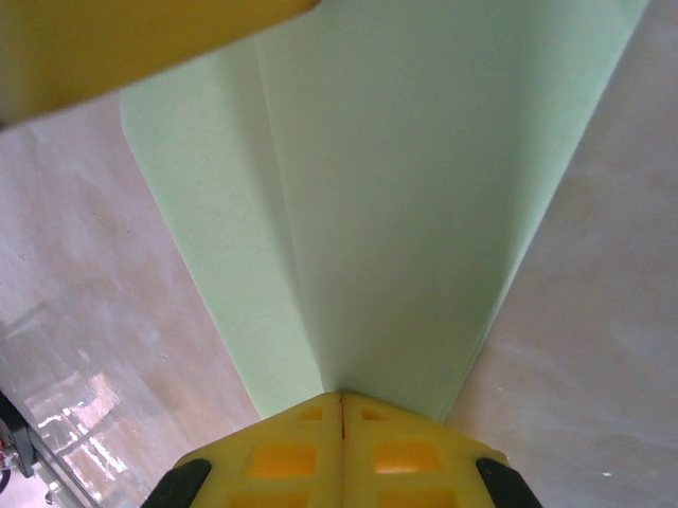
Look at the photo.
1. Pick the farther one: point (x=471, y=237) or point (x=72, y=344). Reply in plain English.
For point (x=471, y=237) versus point (x=72, y=344), the deeper object is point (x=72, y=344).
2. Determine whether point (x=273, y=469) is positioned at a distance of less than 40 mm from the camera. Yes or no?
No.
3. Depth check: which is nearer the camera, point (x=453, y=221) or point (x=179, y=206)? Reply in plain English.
In the depth comparison of point (x=453, y=221) and point (x=179, y=206), the closer one is point (x=453, y=221).
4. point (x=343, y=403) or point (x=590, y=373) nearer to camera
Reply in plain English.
Looking at point (x=343, y=403) and point (x=590, y=373), the camera sits closer to point (x=590, y=373).
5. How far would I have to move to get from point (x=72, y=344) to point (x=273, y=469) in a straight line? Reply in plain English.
The Euclidean distance from point (x=72, y=344) to point (x=273, y=469) measures 165 mm.
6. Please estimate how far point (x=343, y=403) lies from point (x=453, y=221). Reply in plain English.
A string stretched from point (x=343, y=403) to point (x=453, y=221) would measure 44 mm.
